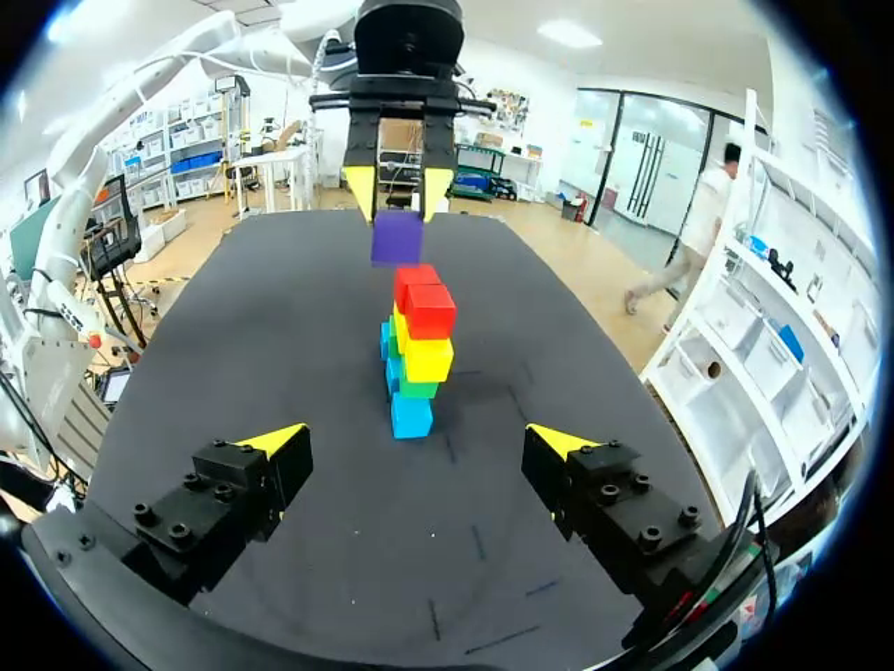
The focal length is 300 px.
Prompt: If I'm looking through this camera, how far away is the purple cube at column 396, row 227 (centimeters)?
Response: 17.2 centimeters

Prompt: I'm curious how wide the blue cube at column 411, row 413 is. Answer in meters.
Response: 0.033 meters

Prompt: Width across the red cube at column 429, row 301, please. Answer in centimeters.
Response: 3.4 centimeters

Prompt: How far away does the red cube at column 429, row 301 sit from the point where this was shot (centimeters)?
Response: 20.4 centimeters

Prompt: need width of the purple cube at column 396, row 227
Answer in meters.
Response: 0.030 meters

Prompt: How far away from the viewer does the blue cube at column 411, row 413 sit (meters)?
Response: 0.235 meters

